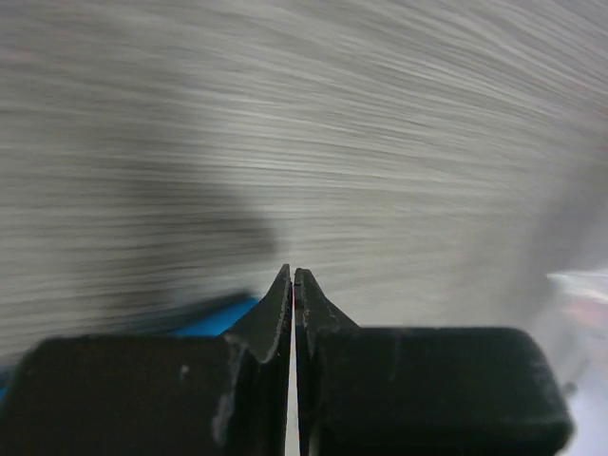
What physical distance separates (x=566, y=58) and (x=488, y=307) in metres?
0.18

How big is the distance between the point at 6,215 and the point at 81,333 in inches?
1.90

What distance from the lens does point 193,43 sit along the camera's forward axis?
0.349 ft

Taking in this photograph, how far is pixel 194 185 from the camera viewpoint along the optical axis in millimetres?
126

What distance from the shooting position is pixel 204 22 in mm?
106

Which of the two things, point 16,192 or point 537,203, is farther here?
point 537,203

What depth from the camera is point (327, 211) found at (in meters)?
0.16

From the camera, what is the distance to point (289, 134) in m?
0.14

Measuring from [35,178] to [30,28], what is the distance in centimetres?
3.7

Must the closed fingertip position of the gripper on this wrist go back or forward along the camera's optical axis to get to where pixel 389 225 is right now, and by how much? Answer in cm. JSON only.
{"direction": "forward", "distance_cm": 3.9}

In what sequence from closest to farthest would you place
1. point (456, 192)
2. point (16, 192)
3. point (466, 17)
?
1. point (16, 192)
2. point (466, 17)
3. point (456, 192)

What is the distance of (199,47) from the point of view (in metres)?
0.11

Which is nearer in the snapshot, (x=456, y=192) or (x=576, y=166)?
(x=456, y=192)

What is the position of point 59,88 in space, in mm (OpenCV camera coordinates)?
(-63, -36, 95)

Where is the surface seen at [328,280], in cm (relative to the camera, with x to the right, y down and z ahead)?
(1.1, 2.5, 18.3)

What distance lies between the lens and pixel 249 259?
0.498 ft

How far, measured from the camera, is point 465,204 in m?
0.22

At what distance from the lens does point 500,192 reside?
0.23 meters

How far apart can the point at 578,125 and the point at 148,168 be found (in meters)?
0.27

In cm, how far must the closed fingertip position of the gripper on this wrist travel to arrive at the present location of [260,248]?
1.8

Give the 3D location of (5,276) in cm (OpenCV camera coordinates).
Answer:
(-8.8, 1.4, 10.8)

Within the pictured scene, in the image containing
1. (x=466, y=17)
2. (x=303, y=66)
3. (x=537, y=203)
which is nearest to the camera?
(x=303, y=66)

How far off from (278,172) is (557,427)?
0.398 ft

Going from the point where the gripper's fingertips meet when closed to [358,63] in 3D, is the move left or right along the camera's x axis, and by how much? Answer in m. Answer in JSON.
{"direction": "right", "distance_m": 0.023}

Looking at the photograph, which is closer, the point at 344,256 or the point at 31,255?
the point at 31,255

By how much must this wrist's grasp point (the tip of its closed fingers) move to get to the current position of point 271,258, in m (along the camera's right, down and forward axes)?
(-0.011, -0.006, 0.009)
